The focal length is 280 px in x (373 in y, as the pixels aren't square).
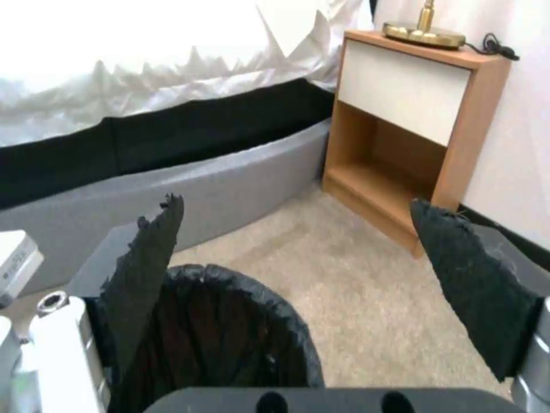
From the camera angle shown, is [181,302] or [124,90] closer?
[181,302]

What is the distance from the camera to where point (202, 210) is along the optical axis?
758 millimetres

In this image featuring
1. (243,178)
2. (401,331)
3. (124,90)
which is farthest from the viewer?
(243,178)

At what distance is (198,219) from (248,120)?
0.826 ft

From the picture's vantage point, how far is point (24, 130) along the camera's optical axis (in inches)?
18.48

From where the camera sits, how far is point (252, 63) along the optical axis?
2.370 feet

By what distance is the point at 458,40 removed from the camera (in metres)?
0.776

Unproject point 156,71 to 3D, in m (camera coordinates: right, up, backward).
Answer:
(-0.247, 0.209, -0.573)

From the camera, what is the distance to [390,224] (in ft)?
3.008

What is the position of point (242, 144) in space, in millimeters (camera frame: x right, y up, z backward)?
(-97, 137, -809)

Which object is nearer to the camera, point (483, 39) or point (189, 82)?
point (189, 82)

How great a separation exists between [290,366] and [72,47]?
1.683ft

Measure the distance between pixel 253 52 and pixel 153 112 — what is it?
270 millimetres

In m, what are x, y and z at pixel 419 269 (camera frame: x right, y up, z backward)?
(0.427, -0.138, -0.835)

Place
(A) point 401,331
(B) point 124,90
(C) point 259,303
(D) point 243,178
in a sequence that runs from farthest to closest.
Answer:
(D) point 243,178 → (A) point 401,331 → (B) point 124,90 → (C) point 259,303

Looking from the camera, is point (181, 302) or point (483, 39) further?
point (483, 39)

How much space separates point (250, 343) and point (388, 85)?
701 millimetres

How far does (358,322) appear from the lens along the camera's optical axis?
67.7cm

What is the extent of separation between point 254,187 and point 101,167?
1.284 ft

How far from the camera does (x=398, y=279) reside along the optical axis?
0.795 metres

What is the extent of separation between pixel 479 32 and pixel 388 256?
623 mm

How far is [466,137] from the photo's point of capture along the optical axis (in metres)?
0.785

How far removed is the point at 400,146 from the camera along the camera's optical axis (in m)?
1.129
